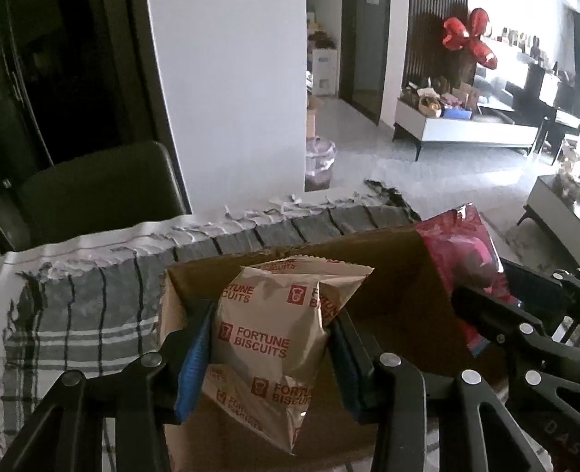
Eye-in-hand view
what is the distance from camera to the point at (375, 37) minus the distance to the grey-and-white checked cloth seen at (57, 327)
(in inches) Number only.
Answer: 74.4
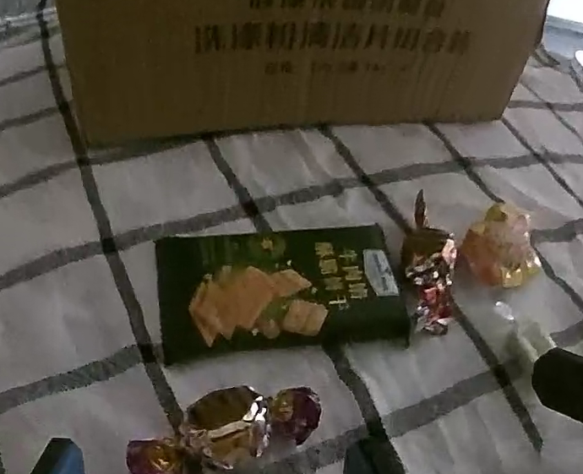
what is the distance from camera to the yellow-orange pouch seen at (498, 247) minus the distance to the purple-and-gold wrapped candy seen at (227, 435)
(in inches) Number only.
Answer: 2.6
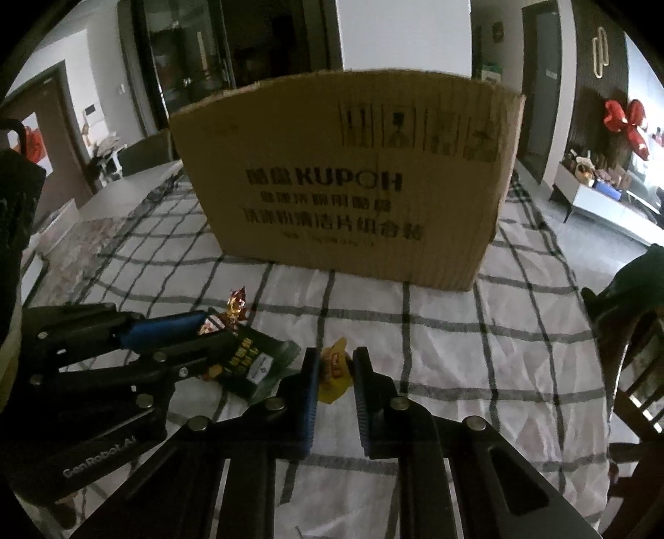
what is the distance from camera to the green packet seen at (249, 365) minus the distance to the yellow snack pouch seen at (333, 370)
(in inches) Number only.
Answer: 1.3
